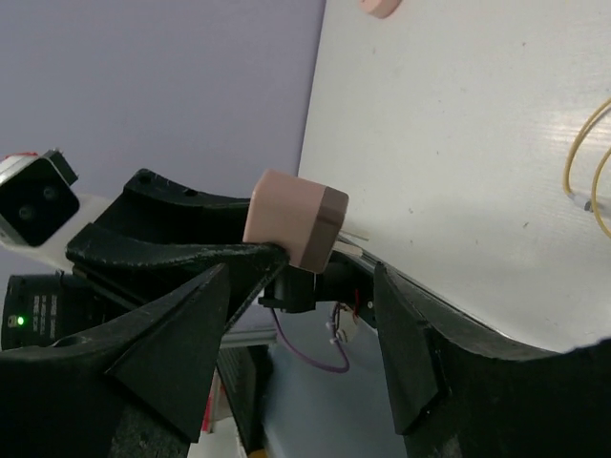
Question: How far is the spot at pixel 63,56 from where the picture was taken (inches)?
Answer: Around 24.5 in.

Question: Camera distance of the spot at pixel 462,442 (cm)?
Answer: Around 6.4 cm.

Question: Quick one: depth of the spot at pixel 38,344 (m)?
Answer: Around 0.243 m.

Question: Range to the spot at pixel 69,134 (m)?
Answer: Around 0.652 m.

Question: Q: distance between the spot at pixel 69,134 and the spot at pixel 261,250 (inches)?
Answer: Around 25.2 in.

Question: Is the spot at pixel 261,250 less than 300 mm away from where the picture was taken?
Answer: Yes.

